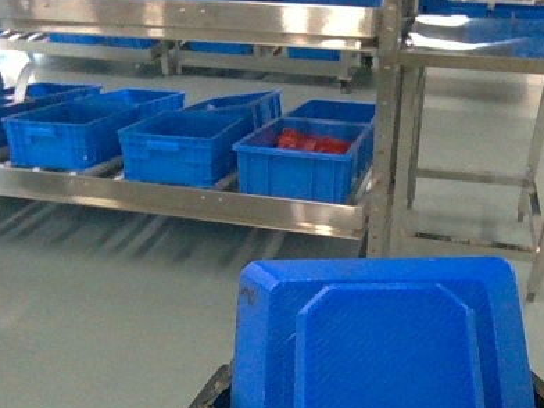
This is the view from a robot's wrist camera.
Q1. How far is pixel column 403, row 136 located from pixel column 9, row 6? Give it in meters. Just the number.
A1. 1.16

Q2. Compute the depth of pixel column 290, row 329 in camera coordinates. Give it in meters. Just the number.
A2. 0.08

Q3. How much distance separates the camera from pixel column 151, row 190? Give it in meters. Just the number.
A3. 1.84

